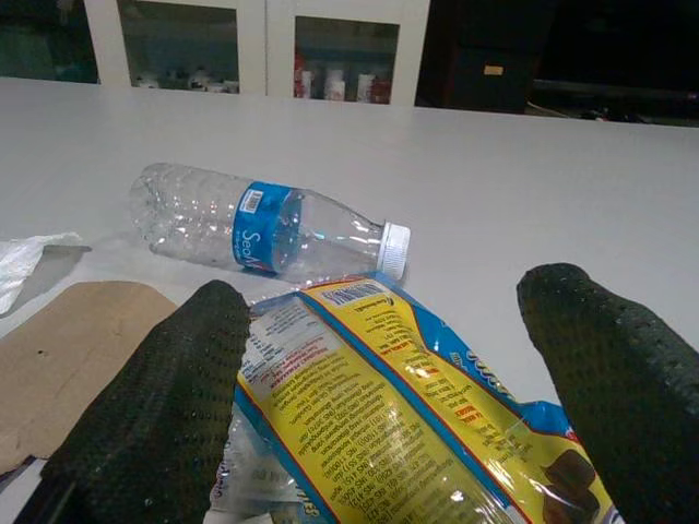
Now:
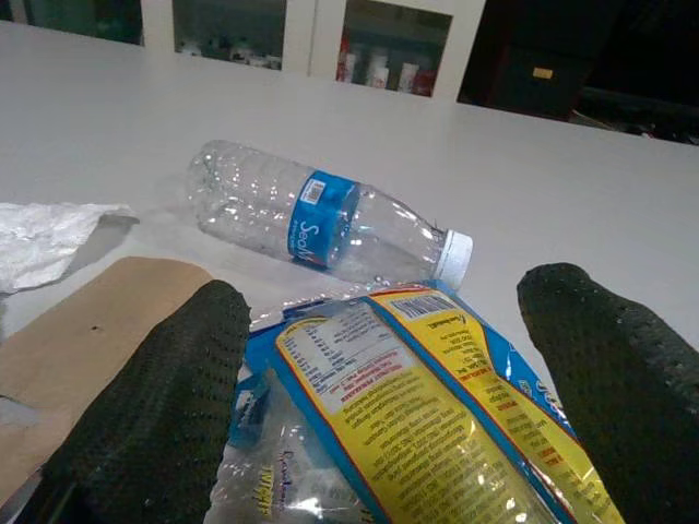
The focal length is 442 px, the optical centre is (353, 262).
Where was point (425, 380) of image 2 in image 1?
[348, 358]
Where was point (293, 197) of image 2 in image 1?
[232, 208]
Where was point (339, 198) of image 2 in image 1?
[276, 204]
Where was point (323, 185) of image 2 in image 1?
[261, 193]
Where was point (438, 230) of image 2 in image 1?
[376, 224]
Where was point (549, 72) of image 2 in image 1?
[500, 69]
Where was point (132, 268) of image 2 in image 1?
[81, 293]
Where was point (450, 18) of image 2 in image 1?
[398, 26]
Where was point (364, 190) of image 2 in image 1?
[301, 194]
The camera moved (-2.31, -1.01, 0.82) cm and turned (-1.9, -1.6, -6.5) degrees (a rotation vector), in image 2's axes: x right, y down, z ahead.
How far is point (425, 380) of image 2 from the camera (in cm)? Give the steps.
Match in image 1: (348, 358)
Lens distortion: small
Without the rotation = (348, 358) rotated by (1.9, 1.6, 6.5) degrees = (350, 342)
Disparity in x = 350 − 425 = -75 px
Pixels from centre = 350 − 353 = -3 px
Depth = (focal length × move right − pixels from centre × move ahead) ÷ disparity = (442 × (-2.31) − (-3) × 0.82) ÷ (-75) = (-1021.02 − (-2.46)) ÷ (-75) = -1018.56 ÷ (-75) = 13.6 cm
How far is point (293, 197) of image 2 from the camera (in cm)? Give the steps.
Match in image 1: (232, 208)
Lens distortion: small
Without the rotation = (232, 208) rotated by (1.9, 1.6, 6.5) degrees = (252, 181)
Disparity in x = 252 − 293 = -41 px
Pixels from centre = 252 − 353 = -101 px
Depth = (focal length × move right − pixels from centre × move ahead) ÷ disparity = (442 × (-2.31) − (-101) × 0.82) ÷ (-41) = (-1021.02 − (-82.82)) ÷ (-41) = -938.2 ÷ (-41) = 22.9 cm
